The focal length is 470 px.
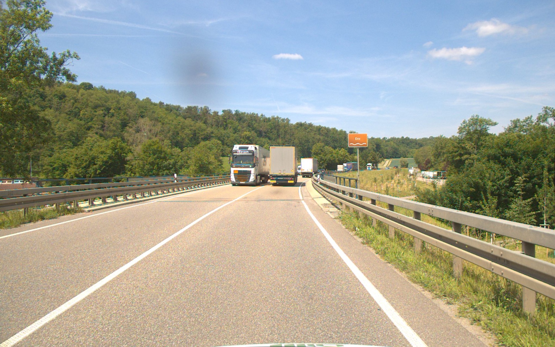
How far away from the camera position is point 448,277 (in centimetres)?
661

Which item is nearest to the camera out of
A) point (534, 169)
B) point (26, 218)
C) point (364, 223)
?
point (364, 223)

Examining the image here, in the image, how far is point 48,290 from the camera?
5908 millimetres

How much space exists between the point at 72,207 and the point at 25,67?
21.6 meters

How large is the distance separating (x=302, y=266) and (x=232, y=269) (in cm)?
112

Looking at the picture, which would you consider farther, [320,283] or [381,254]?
[381,254]

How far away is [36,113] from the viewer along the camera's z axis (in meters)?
33.4

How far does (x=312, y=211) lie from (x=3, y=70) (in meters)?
29.5

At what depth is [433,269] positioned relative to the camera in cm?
723

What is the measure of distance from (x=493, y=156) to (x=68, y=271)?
49513mm

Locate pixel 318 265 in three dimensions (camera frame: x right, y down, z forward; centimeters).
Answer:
(61, 148, 770)

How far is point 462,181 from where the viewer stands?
1933 inches

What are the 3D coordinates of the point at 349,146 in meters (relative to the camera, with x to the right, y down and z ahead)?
(3.23, -1.09, 22.21)

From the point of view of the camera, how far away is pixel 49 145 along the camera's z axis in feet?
128

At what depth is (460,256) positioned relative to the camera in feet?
23.3

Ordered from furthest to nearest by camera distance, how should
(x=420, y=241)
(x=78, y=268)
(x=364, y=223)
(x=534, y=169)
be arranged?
(x=534, y=169) > (x=364, y=223) > (x=420, y=241) > (x=78, y=268)

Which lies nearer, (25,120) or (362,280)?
(362,280)

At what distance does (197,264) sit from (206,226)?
5.02m

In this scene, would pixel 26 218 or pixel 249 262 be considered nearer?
pixel 249 262

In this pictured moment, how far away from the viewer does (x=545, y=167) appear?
4646 cm

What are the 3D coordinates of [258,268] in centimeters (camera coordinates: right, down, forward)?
(-37, 147, 739)

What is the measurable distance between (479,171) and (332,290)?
4616cm

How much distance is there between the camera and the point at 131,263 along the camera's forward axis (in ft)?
24.9
